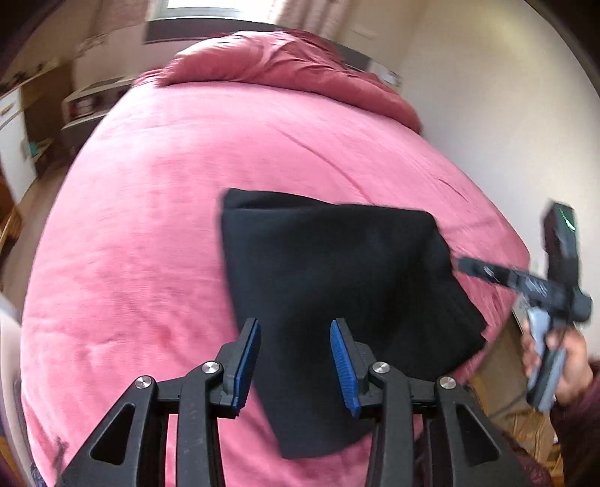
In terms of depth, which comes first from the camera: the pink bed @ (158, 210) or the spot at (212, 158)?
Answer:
The pink bed @ (158, 210)
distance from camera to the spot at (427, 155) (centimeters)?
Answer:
84.4 cm
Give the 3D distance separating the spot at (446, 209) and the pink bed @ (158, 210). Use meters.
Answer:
0.640 m
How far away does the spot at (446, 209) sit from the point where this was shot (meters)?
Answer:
0.515 m
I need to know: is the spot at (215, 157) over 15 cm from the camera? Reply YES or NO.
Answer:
YES
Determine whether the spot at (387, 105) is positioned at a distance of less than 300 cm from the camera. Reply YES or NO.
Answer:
YES
